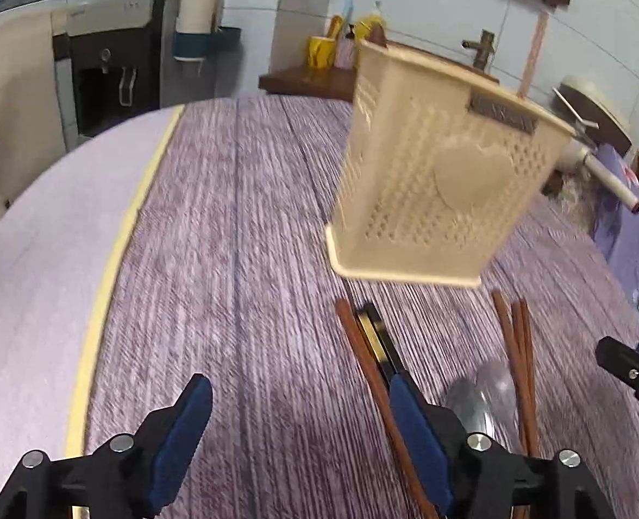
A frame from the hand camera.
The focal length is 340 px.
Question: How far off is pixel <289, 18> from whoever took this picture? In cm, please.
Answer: 73.3 centimetres

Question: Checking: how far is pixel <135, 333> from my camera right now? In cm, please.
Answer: 16.8 centimetres

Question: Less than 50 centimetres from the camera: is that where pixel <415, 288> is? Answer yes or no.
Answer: yes

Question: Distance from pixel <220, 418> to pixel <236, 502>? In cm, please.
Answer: 4.3 centimetres

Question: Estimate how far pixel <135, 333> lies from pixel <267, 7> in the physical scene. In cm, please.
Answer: 83.9 centimetres

